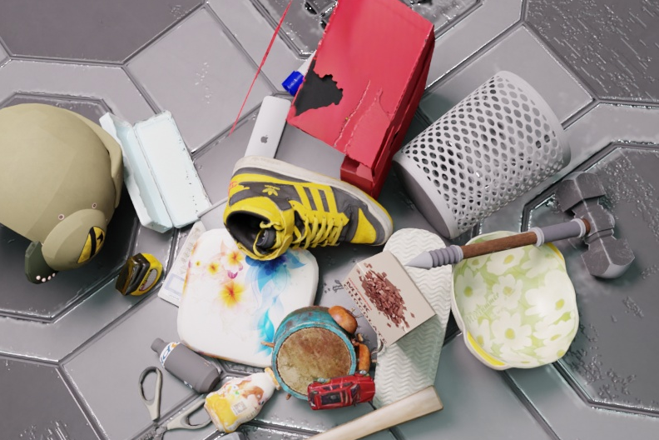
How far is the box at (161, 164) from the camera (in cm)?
116.8
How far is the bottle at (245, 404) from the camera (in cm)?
108.1
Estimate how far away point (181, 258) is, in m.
1.155
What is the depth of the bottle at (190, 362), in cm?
111.4
